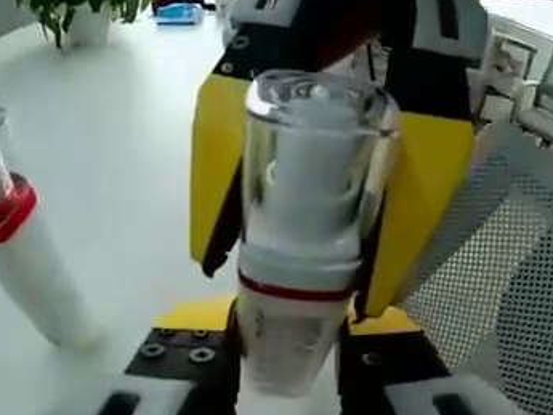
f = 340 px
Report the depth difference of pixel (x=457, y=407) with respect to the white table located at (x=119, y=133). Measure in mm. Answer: Around -353 mm.
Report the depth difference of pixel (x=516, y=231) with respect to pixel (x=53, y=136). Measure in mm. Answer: Around -205 mm.
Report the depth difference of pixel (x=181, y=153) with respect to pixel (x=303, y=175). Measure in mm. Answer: Around 323 mm.
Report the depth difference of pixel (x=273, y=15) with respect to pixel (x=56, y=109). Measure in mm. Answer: Around -347 mm.
